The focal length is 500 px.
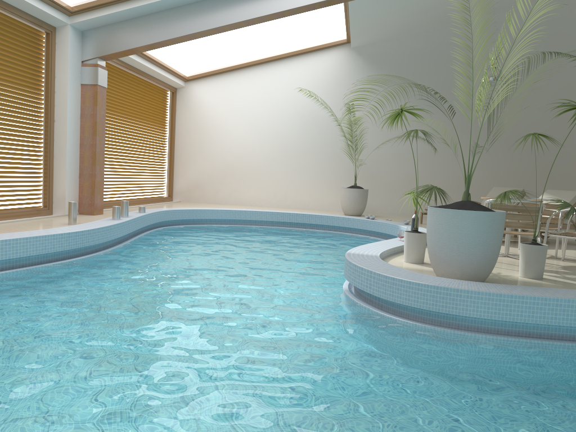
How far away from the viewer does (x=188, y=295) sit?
4451 mm

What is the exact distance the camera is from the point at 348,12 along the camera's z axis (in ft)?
33.6

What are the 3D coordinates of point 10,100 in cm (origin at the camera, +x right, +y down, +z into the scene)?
(-410, -170, 738)

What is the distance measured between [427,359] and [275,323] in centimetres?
115

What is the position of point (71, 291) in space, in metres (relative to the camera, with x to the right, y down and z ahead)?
(-1.88, 0.66, 4.34)

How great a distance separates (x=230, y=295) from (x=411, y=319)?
159 cm

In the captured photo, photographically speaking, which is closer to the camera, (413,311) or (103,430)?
(103,430)

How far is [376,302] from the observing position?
441 centimetres

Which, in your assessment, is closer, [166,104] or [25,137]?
[25,137]

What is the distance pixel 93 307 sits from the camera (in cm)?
388

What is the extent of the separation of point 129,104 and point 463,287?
929 cm

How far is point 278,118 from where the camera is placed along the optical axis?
12.9 meters

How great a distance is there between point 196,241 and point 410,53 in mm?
7694

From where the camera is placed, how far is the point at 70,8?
7721 millimetres

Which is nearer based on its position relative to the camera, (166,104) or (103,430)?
(103,430)

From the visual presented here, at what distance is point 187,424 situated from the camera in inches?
85.6

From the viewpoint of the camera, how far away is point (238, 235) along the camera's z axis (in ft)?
29.4

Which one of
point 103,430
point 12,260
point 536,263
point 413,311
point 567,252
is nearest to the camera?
point 103,430

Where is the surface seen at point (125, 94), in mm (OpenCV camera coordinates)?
(-3565, -2653, 10919)

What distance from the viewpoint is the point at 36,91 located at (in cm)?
806

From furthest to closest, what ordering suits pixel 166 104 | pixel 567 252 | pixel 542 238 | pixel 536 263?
pixel 166 104, pixel 542 238, pixel 567 252, pixel 536 263

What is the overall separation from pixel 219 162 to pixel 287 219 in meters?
3.50

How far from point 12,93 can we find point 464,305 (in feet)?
23.1
